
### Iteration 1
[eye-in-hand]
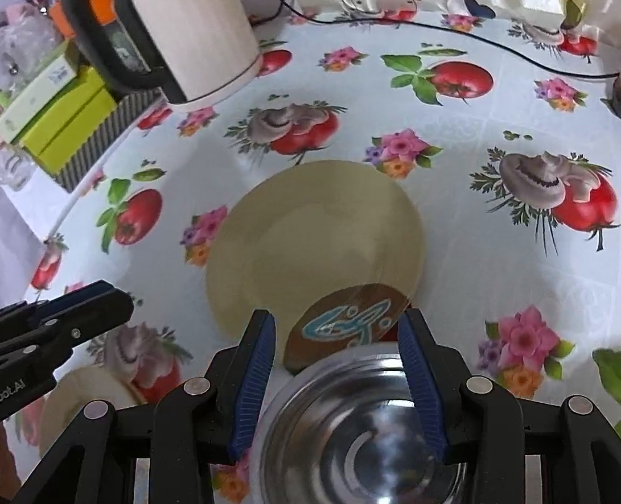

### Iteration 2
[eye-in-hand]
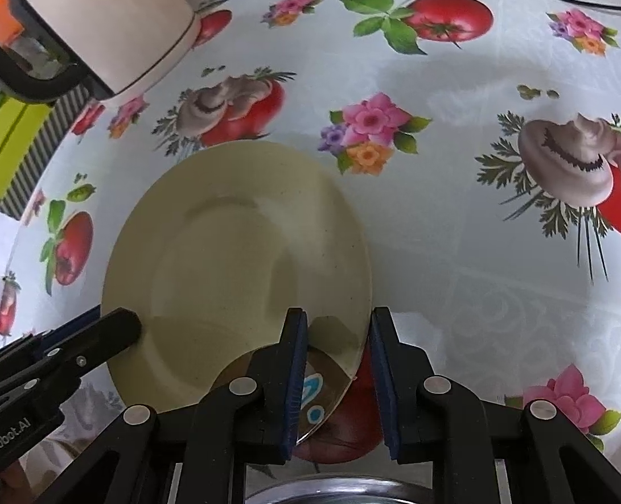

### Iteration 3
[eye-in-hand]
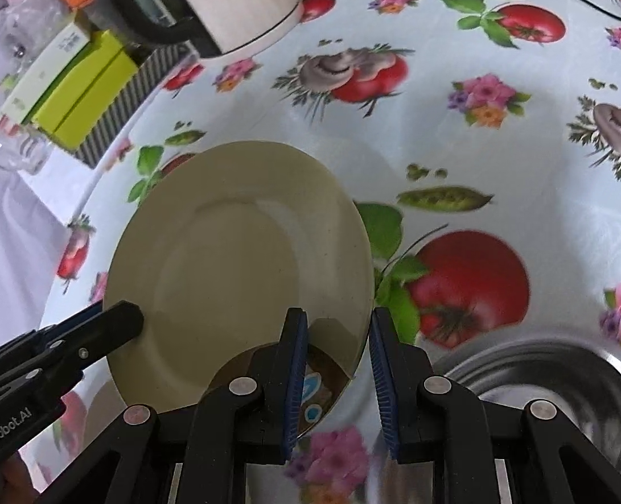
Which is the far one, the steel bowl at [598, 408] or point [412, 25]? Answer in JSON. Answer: {"value": "point [412, 25]"}
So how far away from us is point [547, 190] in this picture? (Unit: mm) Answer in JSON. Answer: {"value_mm": 167}
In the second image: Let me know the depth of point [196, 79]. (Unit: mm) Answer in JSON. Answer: {"value_mm": 263}
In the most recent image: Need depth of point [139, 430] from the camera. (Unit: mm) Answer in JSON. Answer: {"value_mm": 64}
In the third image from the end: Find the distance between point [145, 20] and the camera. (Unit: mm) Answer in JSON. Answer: {"value_mm": 279}
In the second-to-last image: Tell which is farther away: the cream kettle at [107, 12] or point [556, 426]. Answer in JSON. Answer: {"value": "cream kettle at [107, 12]"}
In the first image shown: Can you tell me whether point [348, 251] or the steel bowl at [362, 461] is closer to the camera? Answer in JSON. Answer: {"value": "steel bowl at [362, 461]"}
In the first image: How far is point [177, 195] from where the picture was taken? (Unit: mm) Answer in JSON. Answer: {"value_mm": 318}
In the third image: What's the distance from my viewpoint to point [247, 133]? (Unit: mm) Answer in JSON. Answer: {"value_mm": 275}
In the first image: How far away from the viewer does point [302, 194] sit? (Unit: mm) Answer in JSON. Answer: {"value_mm": 254}
